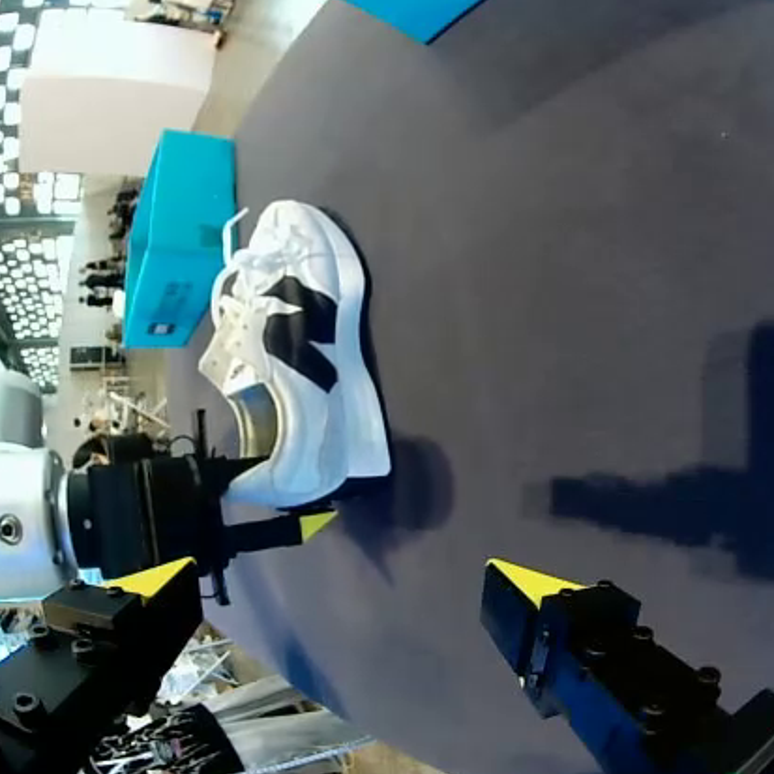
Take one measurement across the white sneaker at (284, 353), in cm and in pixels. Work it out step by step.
Real size ≈ 13.4 cm
Edges: (200, 366), (360, 343)
Apparent size = √((360 - 200)² + (366 - 343)²) = 162 px
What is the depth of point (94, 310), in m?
5.999
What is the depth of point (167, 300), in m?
0.607
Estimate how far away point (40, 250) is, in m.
4.887
